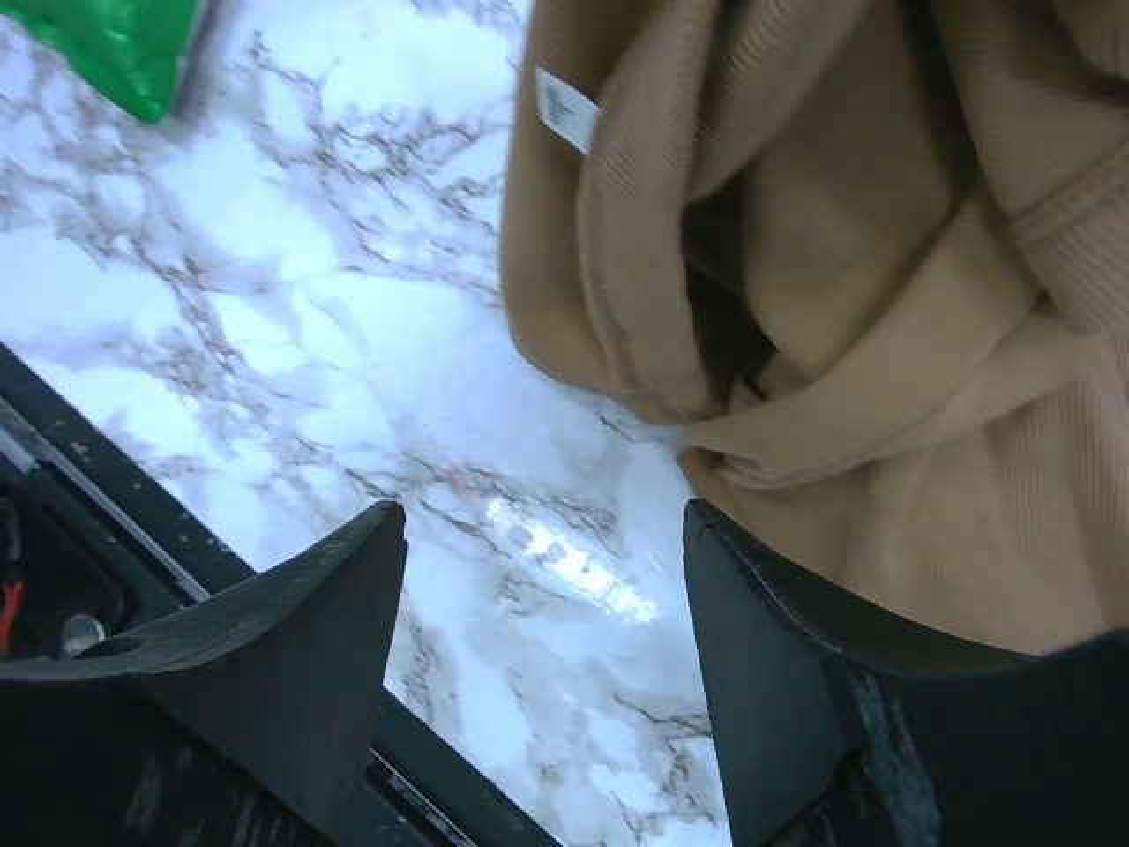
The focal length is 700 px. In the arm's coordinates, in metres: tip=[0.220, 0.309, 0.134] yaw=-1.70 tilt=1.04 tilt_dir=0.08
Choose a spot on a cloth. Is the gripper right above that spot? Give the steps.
Cloth: pixel (833, 242)
Where the gripper would land: (657, 519)
Gap right in the picture ≈ 0.064 m
Gap up in the picture ≈ 0.067 m
Picture right, in the arm's axes = (cos(yaw), sin(yaw)) = (cos(-1.70), sin(-1.70)) = (-0.129, -0.992)
Picture up, in the arm's axes = (-sin(yaw), cos(yaw)) = (0.992, -0.129)
Move = gap right * picture right + gap up * picture up = 0.064 * (-0.129, -0.992) + 0.067 * (0.992, -0.129) = (0.058, -0.072) m
Goal = tip + move = (0.220, 0.309) + (0.058, -0.072) = (0.278, 0.237) m
Length of the move = sqrt(0.058^2 + (-0.072)^2) = 0.092 m
Lined up (within 0.02 m)? 0.092 >= 0.02, so no
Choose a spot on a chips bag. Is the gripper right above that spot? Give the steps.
Chips bag: pixel (127, 44)
Where the gripper would land: (657, 519)
Gap right in the picture ≈ -0.239 m
Gap up in the picture ≈ 0.224 m
Picture right, in the arm's axes = (cos(yaw), sin(yaw)) = (cos(-1.70), sin(-1.70)) = (-0.129, -0.992)
Picture up, in the arm's axes = (-sin(yaw), cos(yaw)) = (0.992, -0.129)
Move = gap right * picture right + gap up * picture up = -0.239 * (-0.129, -0.992) + 0.224 * (0.992, -0.129) = (0.253, 0.208) m
Goal = tip + move = (0.220, 0.309) + (0.253, 0.208) = (0.473, 0.517) m
Length of the move = sqrt(0.253^2 + 0.208^2) = 0.328 m
Lined up (within 0.02 m)? 0.328 >= 0.02, so no
